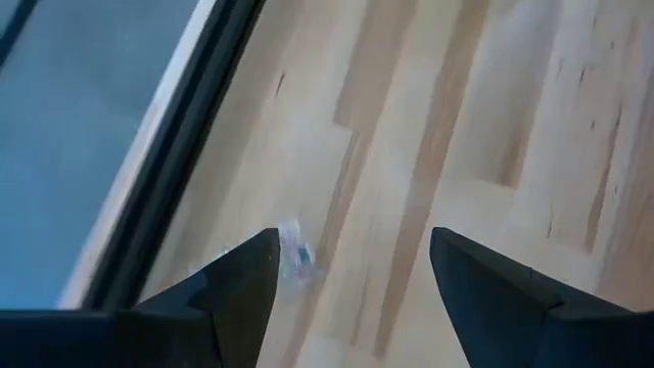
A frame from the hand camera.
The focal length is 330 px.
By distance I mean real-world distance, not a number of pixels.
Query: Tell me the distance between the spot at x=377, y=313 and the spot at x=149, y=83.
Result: Straight line: 124.2 centimetres.
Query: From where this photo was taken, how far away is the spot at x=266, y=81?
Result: About 20.5 centimetres.
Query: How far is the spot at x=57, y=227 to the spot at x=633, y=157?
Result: My estimate is 140.2 centimetres.
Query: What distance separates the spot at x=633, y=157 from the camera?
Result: The depth is 18.5 centimetres.
